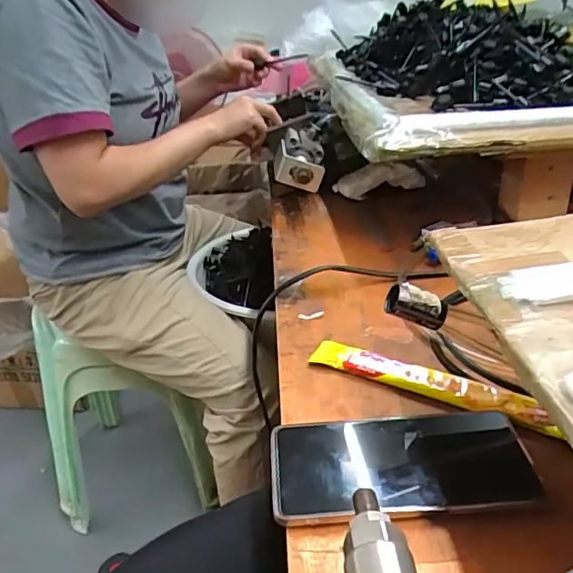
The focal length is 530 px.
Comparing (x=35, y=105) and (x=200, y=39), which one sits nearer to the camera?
(x=35, y=105)

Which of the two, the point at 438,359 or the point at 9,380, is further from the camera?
the point at 9,380

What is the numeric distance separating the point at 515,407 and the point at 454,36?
0.55 metres

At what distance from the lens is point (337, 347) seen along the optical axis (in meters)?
0.46

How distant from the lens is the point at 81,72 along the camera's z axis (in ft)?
2.18

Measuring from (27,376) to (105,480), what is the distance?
0.36 m

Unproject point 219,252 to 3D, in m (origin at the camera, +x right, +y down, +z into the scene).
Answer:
(-0.137, -0.070, 1.087)

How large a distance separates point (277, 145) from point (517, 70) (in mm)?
328

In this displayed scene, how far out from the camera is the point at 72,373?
0.98 metres

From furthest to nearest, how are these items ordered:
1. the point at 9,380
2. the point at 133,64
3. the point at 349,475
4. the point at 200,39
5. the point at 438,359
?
the point at 200,39
the point at 9,380
the point at 133,64
the point at 438,359
the point at 349,475

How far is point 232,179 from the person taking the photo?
6.110 ft

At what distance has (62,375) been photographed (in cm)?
99.9

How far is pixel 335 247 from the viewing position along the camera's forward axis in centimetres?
63.3

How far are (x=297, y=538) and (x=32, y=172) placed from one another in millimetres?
696

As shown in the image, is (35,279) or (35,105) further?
(35,279)

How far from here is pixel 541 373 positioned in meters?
0.22

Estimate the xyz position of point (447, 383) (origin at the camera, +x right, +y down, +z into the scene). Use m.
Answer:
(0.124, 0.074, 0.407)

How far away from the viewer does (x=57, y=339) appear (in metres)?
0.95

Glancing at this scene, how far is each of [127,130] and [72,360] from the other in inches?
17.11

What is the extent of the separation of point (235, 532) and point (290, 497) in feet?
0.29

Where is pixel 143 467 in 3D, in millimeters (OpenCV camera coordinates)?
(-379, 477, 1407)

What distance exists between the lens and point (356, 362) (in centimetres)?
43.6

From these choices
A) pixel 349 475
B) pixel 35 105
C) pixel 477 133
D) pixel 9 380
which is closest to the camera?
pixel 349 475
